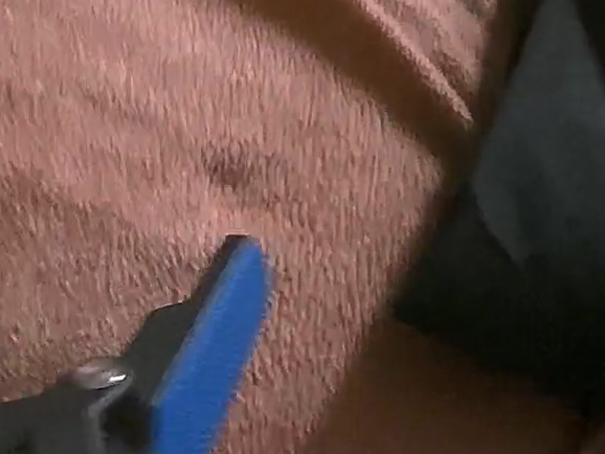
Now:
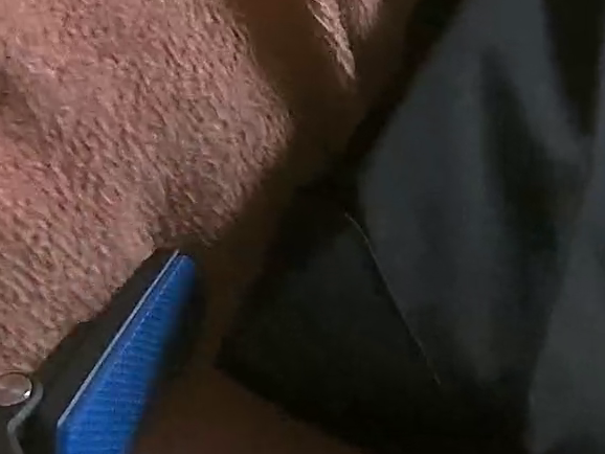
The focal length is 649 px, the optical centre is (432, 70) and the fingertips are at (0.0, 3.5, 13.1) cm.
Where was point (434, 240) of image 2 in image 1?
[529, 217]
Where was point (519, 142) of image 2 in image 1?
[585, 138]
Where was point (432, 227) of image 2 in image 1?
[527, 209]
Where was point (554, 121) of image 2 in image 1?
out of view
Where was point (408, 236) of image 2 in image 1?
[509, 217]
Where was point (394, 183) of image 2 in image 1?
[493, 182]
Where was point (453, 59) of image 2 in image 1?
[523, 92]
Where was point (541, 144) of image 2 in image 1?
[603, 136]
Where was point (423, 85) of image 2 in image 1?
[503, 116]
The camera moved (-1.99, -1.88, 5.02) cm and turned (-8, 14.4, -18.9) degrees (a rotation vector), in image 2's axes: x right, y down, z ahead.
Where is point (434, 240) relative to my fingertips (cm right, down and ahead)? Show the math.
Match in image 1: (529, 217)
Lens distortion: small
With the camera's turn undone = (529, 217) rotated by (8, -14.4, 18.9) degrees = (330, 122)
Parallax in y = 122 - 240 = -118 px
Pixels from centre = 122 - 70 = 52 px
Depth = (focal length * move down - pixels from centre * move ahead) / parallax = (649 * (-1.88) - 52 * 5.02) / (-118) = (-1220.12 - 261.04) / (-118) = -1481.16 / (-118) = 12.6 cm
Right of the camera = (x - centre x) * depth / focal length = (434 - 432) * 12.6 / 649 = 0.0 cm
Down from the camera = (y - centre y) * depth / focal length = (240 - 70) * 12.6 / 649 = 3.3 cm
Offset = (right, down, depth) - fingertips = (0.0, 3.3, 12.6) - (0.0, 3.5, 13.1) = (0.0, -0.2, -0.5) cm
Between the fingers? yes
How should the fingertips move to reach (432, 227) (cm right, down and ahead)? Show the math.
Match in image 1: (527, 209)
Lens distortion: small
With the camera's turn undone = (527, 209) rotated by (8, -14.4, 18.9) degrees = (331, 114)
Parallax in y = 114 - 227 = -113 px
Pixels from centre = 114 - 70 = 44 px
Depth = (focal length * move down - pixels from centre * move ahead) / parallax = (649 * (-1.88) - 44 * 5.02) / (-113) = (-1220.12 - 220.88) / (-113) = -1441 / (-113) = 12.8 cm
Right of the camera = (x - centre x) * depth / focal length = (432 - 432) * 12.8 / 649 = 0.0 cm
Down from the camera = (y - centre y) * depth / focal length = (227 - 70) * 12.8 / 649 = 3.1 cm
Offset = (right, down, depth) - fingertips = (0.0, 3.1, 12.8) - (0.0, 3.5, 13.1) = (0.0, -0.4, -0.3) cm
Between the fingers? yes
